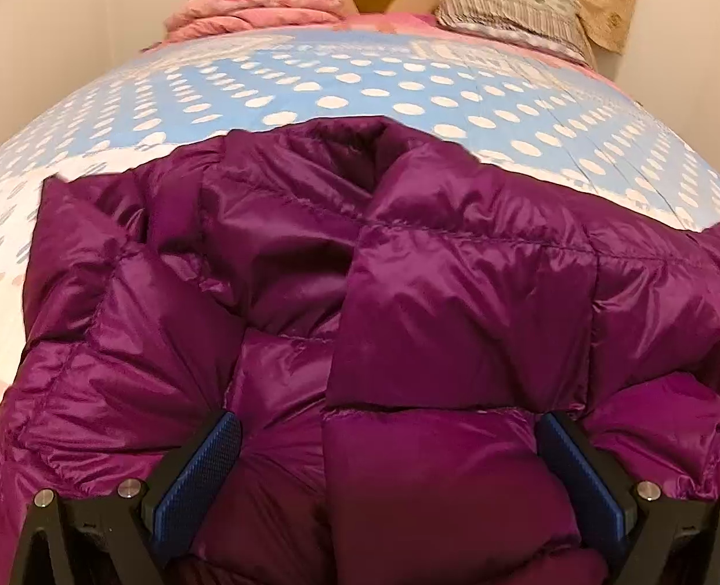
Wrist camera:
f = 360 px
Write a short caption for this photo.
A gripper reaches for a purple puffer garment on a polka-dot bed.
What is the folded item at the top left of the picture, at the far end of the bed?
It looks like a folded pink blanket or other soft pink bedding.
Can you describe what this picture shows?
A shiny purple quilted puffer garment lies on a bed with blue and white dotted bedding, with two dark gripper fingers touching it and pink and striped bedding at the far end.
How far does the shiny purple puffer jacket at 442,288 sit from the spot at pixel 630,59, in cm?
Around 186.2 centimetres, point to point.
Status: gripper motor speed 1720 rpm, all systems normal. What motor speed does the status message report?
1720 rpm
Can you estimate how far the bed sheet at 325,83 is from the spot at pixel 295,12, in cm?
Somewhere around 77.4 centimetres.
